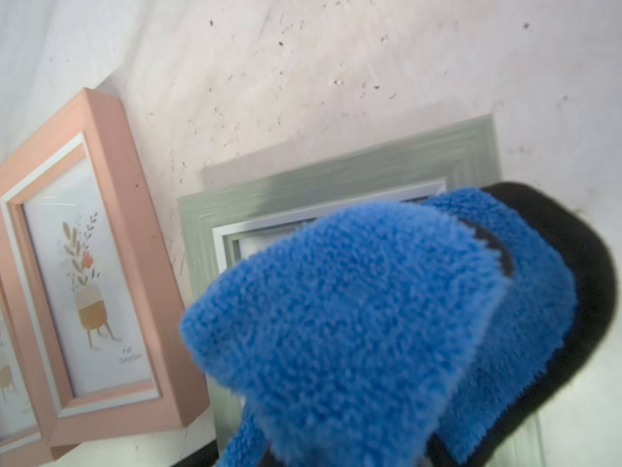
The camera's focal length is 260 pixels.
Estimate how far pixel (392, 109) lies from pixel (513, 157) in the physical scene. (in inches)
Estimated: 2.0 inches.
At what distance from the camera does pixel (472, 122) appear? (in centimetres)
Roughly 9.3 centimetres.
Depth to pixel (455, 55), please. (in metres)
Close to 0.102 metres.
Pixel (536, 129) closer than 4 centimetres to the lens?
nope
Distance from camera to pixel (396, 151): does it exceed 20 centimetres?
nope
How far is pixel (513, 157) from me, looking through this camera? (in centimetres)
Roughly 9.8 centimetres.
